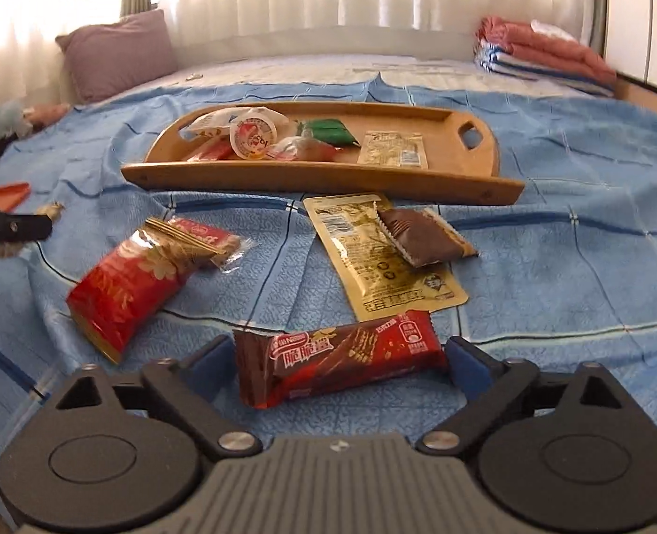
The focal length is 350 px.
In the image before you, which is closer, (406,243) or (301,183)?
(406,243)

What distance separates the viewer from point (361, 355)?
13.9 centimetres

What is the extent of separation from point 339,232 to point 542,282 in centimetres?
13.5

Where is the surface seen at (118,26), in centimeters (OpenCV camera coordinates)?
(-95.8, -106.4, 107.8)

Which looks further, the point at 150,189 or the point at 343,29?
the point at 343,29

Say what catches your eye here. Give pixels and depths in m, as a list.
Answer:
- gold sachet (382, 258): 0.206 m
- brown packet (420, 239): 0.193 m
- red snack bag (124, 290): 0.153 m
- wooden tray (326, 178): 0.275 m
- red chocolate wafer bar (340, 363): 0.137 m

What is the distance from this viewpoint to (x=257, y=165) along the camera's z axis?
278mm

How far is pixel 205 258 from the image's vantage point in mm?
192

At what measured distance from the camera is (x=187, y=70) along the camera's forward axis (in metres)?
1.38

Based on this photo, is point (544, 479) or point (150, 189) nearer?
point (544, 479)

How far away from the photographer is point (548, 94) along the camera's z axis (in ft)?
2.62

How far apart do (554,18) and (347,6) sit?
1010mm

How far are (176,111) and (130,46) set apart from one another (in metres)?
1.16

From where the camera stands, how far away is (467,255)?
20.6 cm

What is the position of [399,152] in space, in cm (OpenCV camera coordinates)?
(6.9, -11.1, 32.5)

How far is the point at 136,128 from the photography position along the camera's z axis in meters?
0.50

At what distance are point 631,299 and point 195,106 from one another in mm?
706

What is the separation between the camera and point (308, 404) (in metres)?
0.14
